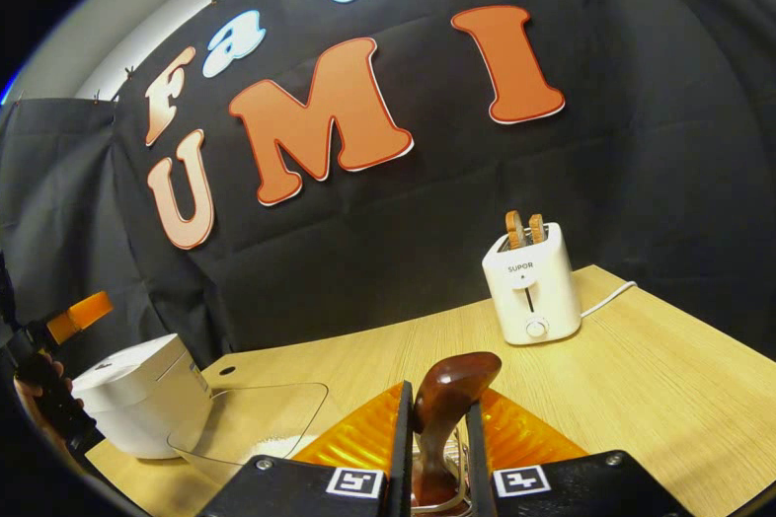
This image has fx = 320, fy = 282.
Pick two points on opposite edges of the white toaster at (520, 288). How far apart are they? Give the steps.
Real span ≈ 11.6 cm
Opposite edges: (491, 296), (571, 276)
Apparent span = √((571 - 491)² + (296 - 276)²) = 82 px
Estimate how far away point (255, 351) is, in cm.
70.7
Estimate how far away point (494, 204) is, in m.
0.587
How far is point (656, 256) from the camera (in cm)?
56.0
